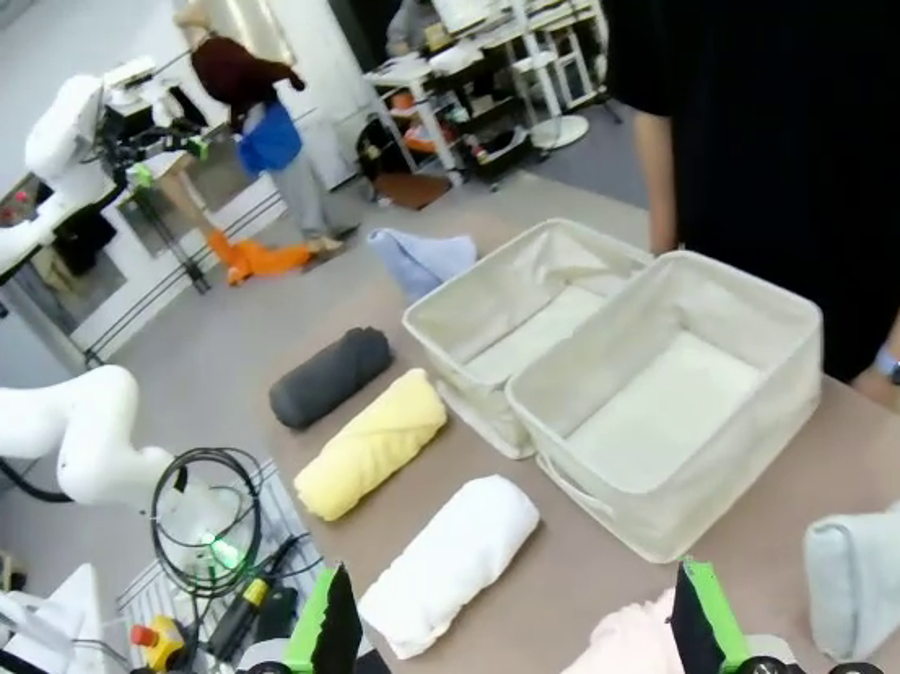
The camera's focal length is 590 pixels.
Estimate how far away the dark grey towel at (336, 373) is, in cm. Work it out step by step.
Real size ≈ 21.3 cm
Endpoints: (275, 416), (386, 338)
Size in pixels = sqrt((386 - 275)^2 + (416 - 338)^2) = 136 px
Depth = focal length * real size / size in pixels = 590 * 21.3 / 136 = 92.4 cm
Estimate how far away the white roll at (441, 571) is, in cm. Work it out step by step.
Real size ≈ 20.6 cm
Endpoints: (381, 634), (521, 490)
Size in pixels = sqrt((521 - 381)^2 + (634 - 490)^2) = 201 px
Depth = focal length * real size / size in pixels = 590 * 20.6 / 201 = 60.5 cm
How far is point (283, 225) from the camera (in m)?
3.852
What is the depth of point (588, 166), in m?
2.951
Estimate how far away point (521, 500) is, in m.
0.610
